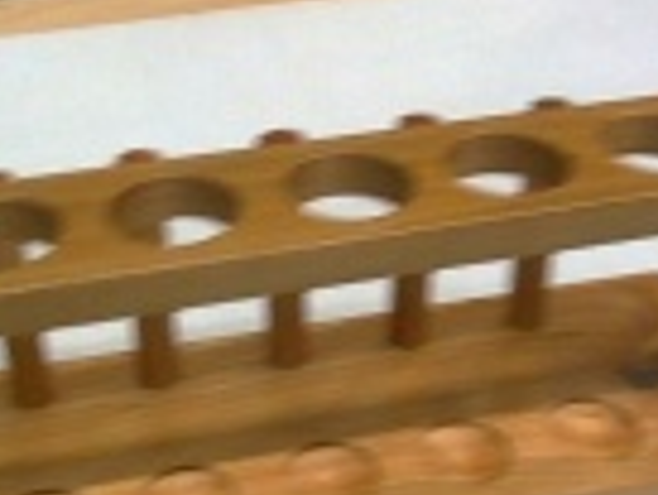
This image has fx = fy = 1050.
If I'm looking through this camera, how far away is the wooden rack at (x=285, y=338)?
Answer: Approx. 24.6 centimetres
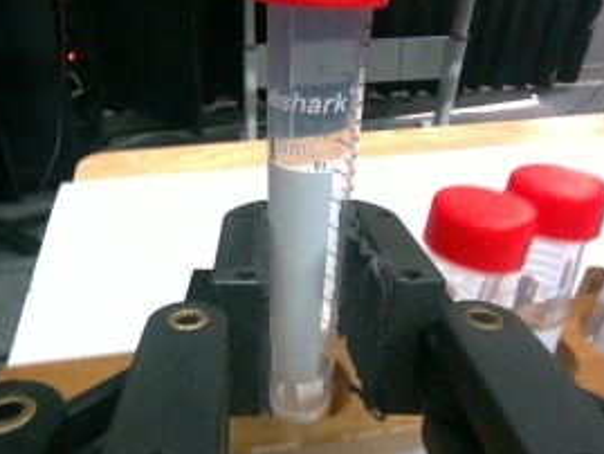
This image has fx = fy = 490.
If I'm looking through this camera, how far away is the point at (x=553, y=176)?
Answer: Approx. 11.5 centimetres
